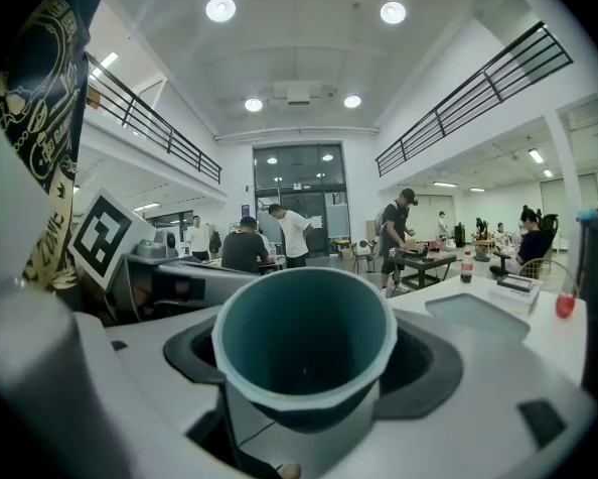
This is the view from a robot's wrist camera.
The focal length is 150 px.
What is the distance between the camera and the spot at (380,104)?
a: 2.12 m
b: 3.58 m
b
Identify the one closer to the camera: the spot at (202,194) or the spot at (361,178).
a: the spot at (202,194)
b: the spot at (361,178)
a
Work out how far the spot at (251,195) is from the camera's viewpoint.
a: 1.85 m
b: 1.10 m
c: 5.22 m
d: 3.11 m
c
